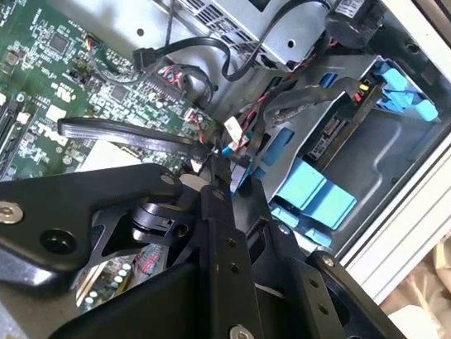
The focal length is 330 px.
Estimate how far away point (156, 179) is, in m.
0.107
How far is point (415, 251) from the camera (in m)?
0.473
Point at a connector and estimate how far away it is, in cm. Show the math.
Position in the image: (146, 56)
Edge pixels: (133, 63), (155, 52)
Apparent size = √((155 − 133)² + (63 − 52)²) = 25 px
Actual size ≈ 2.0 cm
Depth = focal length × actual size ÷ apparent size = 330 × 2.0 ÷ 25 = 26.4 cm
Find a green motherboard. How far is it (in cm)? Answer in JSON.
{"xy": [26, 75], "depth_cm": 26.8}
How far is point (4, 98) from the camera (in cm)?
25.5
